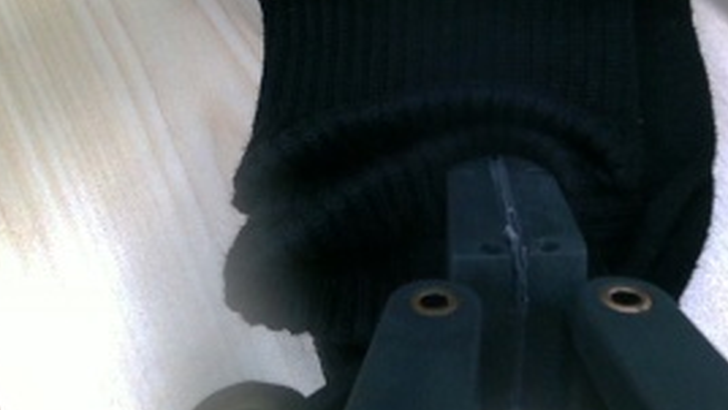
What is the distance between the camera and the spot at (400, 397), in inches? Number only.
1.9
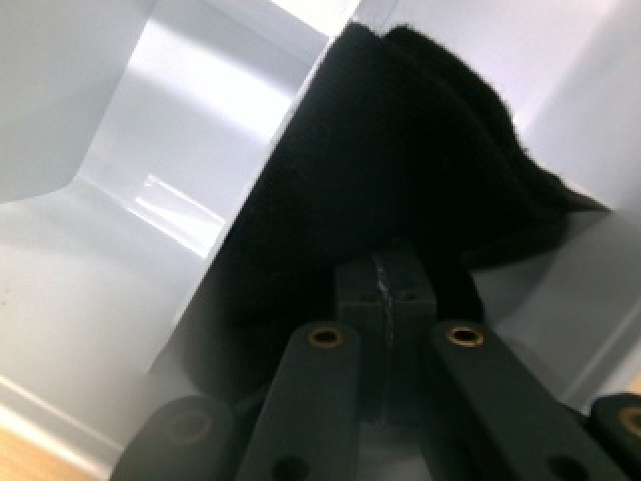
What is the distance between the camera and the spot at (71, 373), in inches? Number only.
3.0
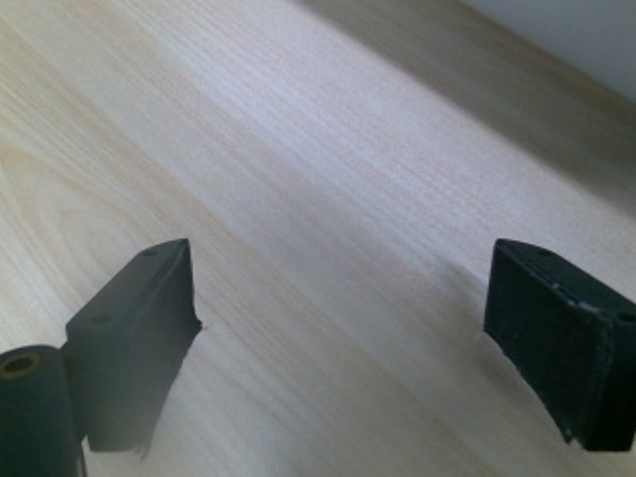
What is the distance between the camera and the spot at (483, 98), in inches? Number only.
5.2
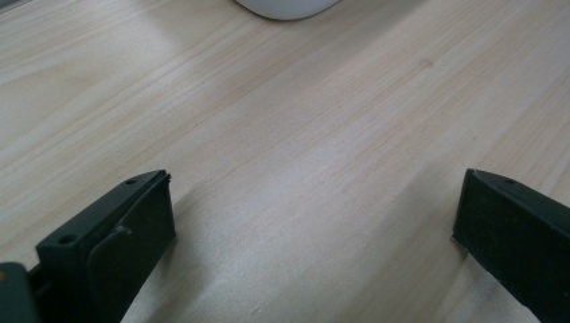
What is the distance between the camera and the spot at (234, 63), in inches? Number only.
5.1
